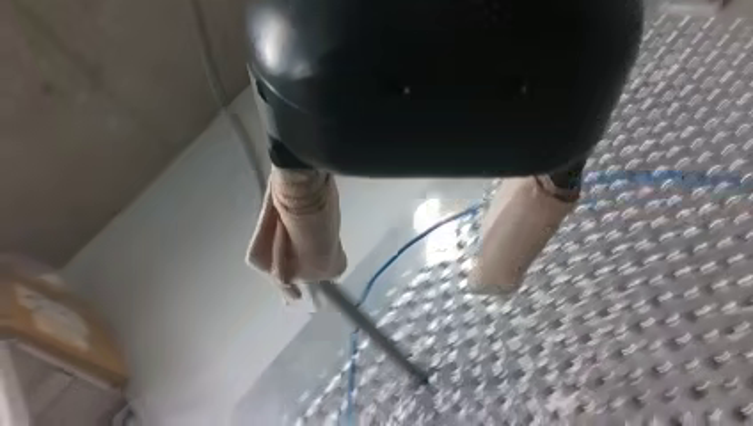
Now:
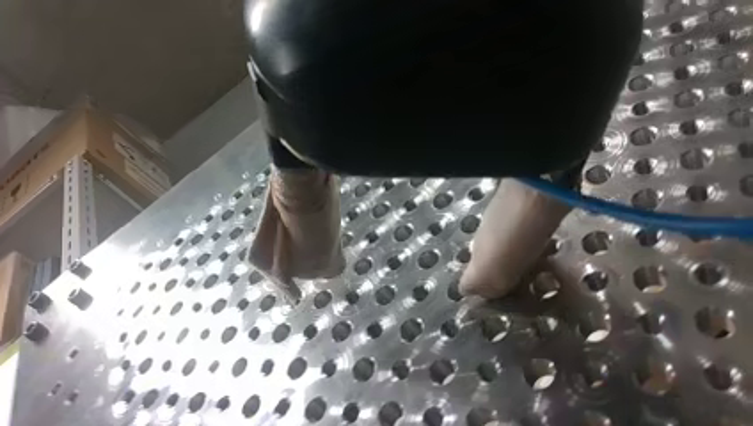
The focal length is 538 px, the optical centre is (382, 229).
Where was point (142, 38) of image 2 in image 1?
[28, 171]
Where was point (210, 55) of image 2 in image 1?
[102, 177]
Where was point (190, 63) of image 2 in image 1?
[82, 187]
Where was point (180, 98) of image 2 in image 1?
[74, 223]
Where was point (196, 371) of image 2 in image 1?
out of view
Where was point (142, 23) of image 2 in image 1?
[27, 157]
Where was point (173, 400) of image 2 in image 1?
out of view
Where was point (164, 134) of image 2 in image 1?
[60, 262]
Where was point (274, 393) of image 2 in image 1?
out of view
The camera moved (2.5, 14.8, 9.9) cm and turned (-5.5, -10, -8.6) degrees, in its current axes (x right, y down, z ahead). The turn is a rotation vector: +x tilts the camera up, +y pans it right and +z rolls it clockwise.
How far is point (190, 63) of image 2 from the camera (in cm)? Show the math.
In image 1: (82, 187)
Lens distortion: small
With the camera's turn undone = (82, 187) rotated by (5.5, 10, 8.6) degrees = (204, 104)
Shift in y = 104 - 63 = 41 px
Pixels from centre = 104 - 229 = -125 px
Depth = (focal length * move down - pixels from centre * move ahead) / shift = (538 * 14.8 - (-125) * 9.9) / 41 = (7962.4 - (-1237.5)) / 41 = 9199.9 / 41 = 224.4 cm
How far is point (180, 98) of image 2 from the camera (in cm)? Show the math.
In image 1: (74, 223)
Lens distortion: small
With the camera's turn undone = (74, 223) rotated by (5.5, 10, 8.6) degrees = (194, 137)
Shift in y = 137 - 98 = 39 px
Pixels from centre = 137 - 229 = -92 px
Depth = (focal length * move down - pixels from centre * move ahead) / shift = (538 * 14.8 - (-92) * 9.9) / 39 = (7962.4 - (-910.8)) / 39 = 8873.2 / 39 = 227.5 cm
